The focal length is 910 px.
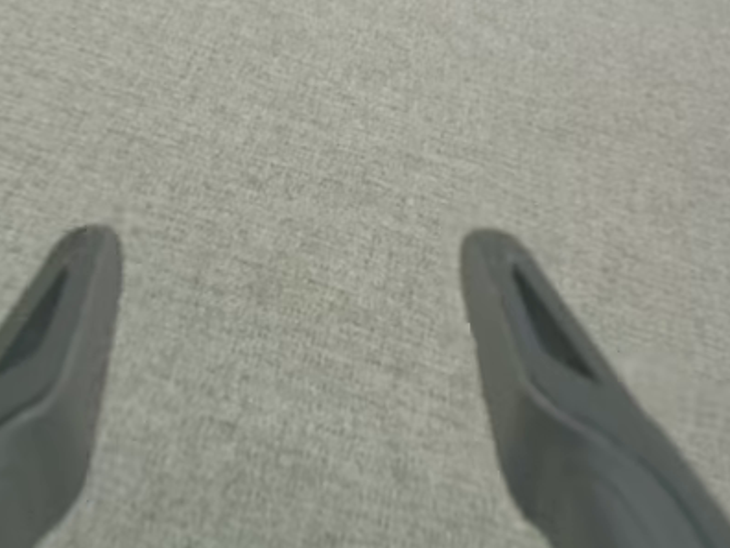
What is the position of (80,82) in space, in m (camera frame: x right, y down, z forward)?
(-0.065, -0.044, 0.202)

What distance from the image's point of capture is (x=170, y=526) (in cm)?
14.6

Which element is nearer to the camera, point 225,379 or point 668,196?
point 225,379

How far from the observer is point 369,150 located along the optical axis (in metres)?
0.21

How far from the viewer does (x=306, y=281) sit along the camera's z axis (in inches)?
7.15

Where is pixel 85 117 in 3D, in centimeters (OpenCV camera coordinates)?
(-6.1, -3.4, 19.5)

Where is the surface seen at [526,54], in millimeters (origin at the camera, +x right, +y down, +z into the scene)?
(46, -63, 257)

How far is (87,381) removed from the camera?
0.09 meters

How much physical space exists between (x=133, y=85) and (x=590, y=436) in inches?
6.18

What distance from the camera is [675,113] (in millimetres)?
256

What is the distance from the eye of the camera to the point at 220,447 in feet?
0.51

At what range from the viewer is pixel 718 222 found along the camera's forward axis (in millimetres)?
226

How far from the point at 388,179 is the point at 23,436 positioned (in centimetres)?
13.7

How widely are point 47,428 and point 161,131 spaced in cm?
12.7

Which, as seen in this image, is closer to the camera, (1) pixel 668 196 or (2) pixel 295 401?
(2) pixel 295 401

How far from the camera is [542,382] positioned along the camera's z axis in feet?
0.27

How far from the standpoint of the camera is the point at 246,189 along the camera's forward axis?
193 mm

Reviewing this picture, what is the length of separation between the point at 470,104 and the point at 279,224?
0.07m

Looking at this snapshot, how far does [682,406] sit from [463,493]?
0.05 meters

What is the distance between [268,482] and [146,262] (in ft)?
0.16
